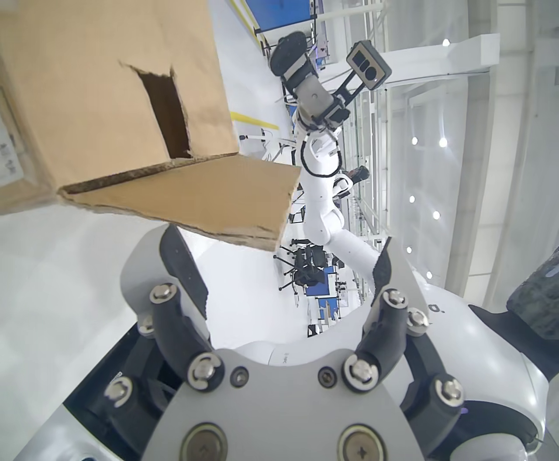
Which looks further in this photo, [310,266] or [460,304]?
[310,266]

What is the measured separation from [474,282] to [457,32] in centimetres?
598.8

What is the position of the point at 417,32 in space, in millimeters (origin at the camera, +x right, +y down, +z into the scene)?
(3448, -5159, 4957)

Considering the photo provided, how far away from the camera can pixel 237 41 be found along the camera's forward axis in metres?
2.697

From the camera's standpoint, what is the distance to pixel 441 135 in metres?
5.625

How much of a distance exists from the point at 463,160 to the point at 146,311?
297.81 inches

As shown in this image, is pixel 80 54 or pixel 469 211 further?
pixel 469 211

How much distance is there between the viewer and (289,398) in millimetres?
58

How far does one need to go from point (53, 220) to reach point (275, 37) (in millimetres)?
5138

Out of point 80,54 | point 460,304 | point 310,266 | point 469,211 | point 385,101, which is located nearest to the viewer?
point 80,54

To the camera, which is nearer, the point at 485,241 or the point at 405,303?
the point at 405,303

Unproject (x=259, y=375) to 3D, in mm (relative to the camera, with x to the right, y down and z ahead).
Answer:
(-7, 43, 60)

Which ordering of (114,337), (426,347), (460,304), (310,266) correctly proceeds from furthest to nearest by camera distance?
(310,266), (460,304), (114,337), (426,347)

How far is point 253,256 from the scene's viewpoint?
2.986 meters

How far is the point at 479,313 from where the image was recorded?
1.126 ft

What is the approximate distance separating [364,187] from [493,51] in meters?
4.703

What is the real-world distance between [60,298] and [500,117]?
6.962 m

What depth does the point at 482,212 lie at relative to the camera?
466.3 cm

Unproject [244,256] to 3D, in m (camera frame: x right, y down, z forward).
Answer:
(-0.508, 0.334, 2.692)

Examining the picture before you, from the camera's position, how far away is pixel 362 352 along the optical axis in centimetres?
6.4

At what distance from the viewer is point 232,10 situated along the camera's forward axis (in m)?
2.567

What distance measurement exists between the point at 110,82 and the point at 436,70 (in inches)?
297.40

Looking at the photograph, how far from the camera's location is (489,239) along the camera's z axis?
4653mm
